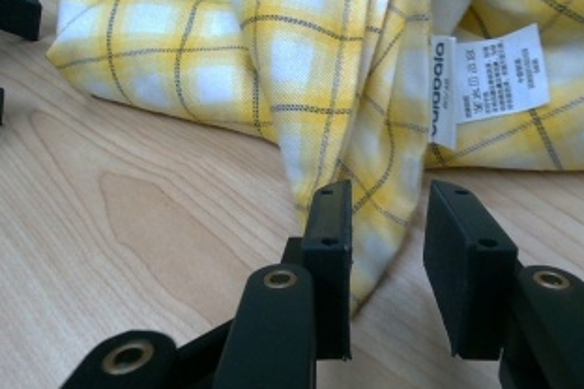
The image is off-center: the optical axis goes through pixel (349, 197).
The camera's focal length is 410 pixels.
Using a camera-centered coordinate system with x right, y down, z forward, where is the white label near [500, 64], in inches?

(1.9, -1.6, 5.0)

